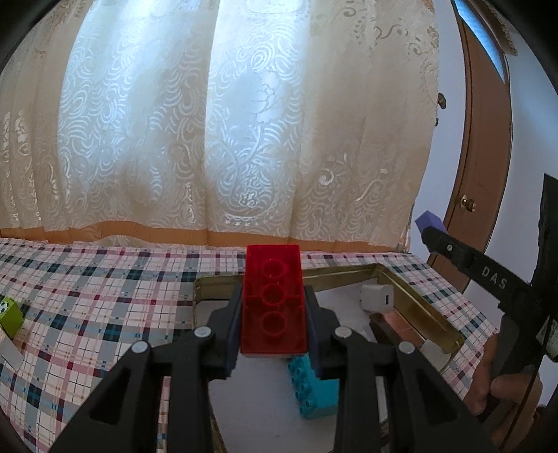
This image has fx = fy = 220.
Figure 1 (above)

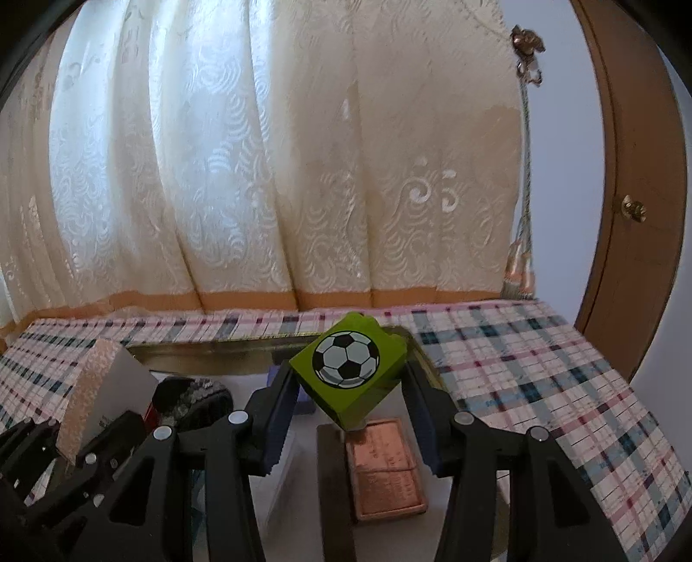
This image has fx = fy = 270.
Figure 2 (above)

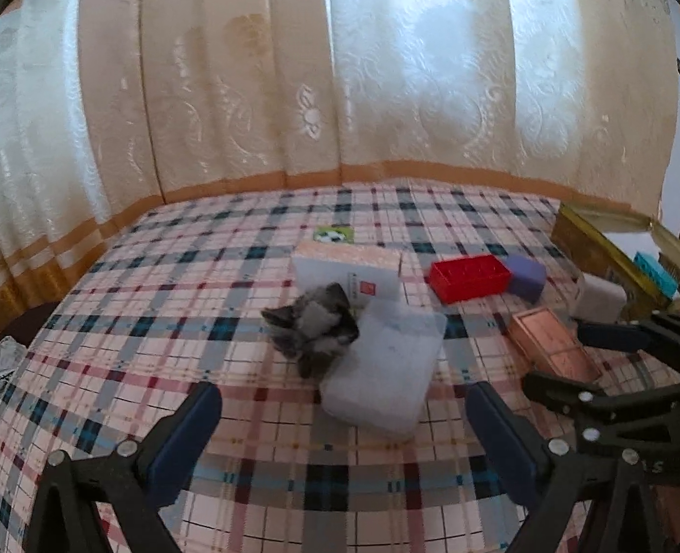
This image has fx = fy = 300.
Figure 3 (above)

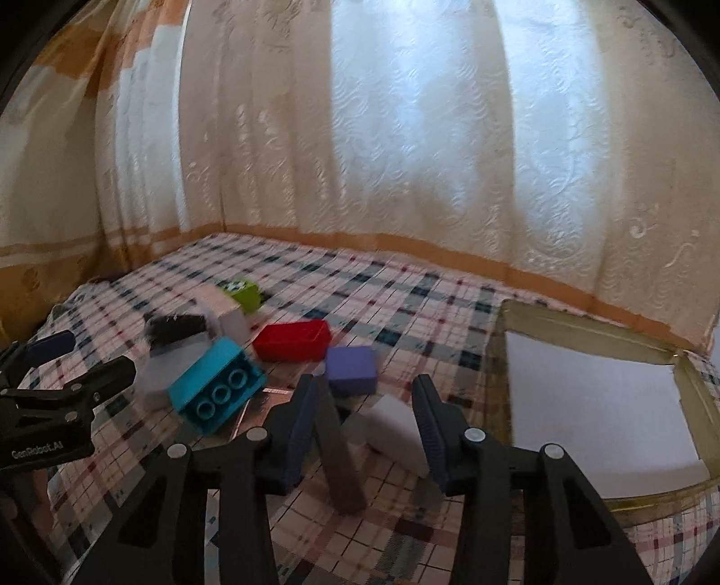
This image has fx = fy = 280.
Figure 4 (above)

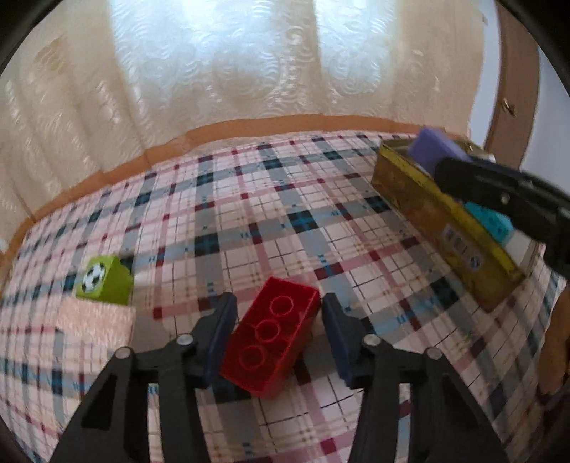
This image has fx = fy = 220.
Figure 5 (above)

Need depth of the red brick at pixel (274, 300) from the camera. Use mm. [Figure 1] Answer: 110 mm
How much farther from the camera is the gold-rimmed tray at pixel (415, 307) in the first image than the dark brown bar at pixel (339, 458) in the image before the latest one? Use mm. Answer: 109 mm
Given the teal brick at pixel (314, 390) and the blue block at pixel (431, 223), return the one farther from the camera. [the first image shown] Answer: The blue block
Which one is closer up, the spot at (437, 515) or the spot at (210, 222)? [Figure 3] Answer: The spot at (437, 515)
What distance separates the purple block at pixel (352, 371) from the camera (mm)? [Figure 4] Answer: 204 mm
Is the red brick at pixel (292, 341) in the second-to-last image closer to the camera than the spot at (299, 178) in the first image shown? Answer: Yes
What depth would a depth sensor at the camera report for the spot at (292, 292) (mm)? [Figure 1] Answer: 111 mm
